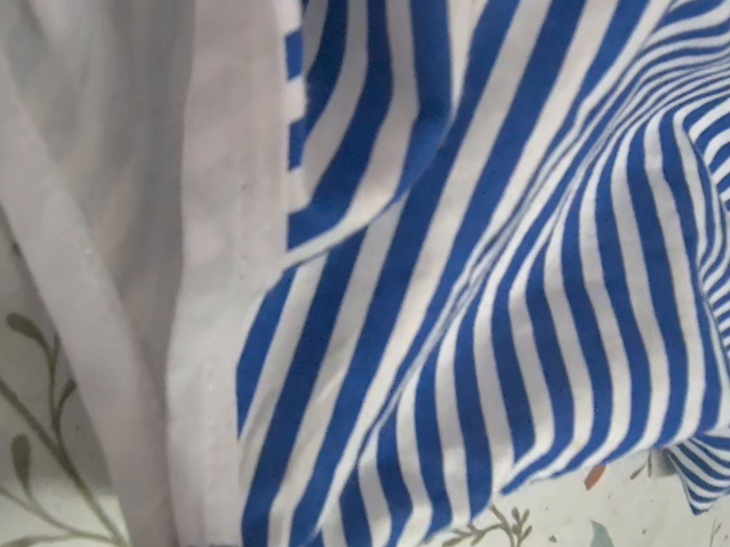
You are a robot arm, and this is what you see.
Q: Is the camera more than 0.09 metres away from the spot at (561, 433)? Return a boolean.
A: True
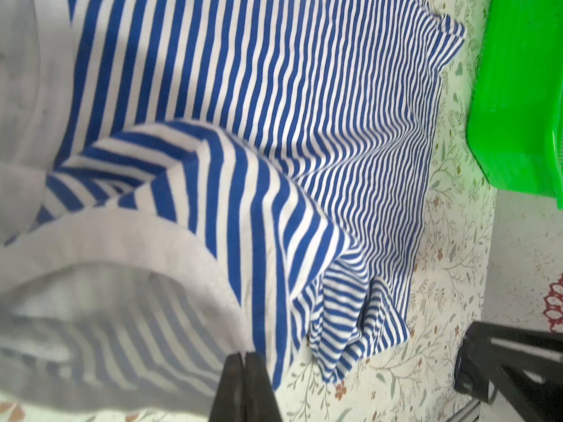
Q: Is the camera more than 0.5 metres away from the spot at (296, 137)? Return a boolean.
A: False
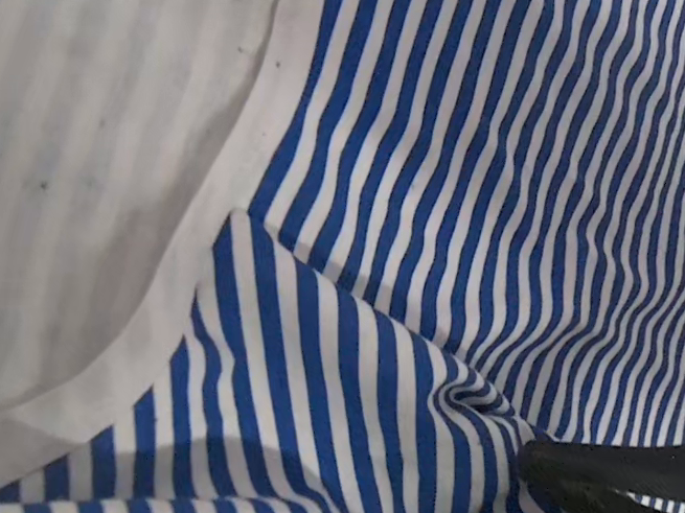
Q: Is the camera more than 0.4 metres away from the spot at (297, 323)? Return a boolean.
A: False
